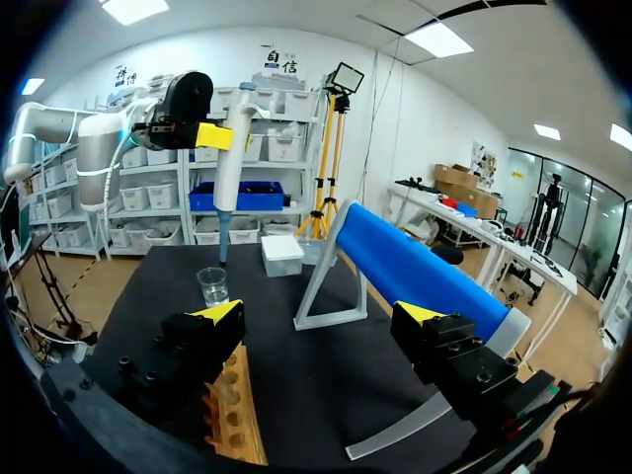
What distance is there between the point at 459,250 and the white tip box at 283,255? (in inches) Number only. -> 53.4
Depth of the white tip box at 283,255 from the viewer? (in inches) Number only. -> 21.8
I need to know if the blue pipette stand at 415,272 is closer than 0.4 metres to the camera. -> yes
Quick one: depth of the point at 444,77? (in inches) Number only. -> 81.4
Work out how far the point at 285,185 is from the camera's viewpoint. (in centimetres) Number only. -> 230.1
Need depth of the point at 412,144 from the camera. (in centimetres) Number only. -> 260.2
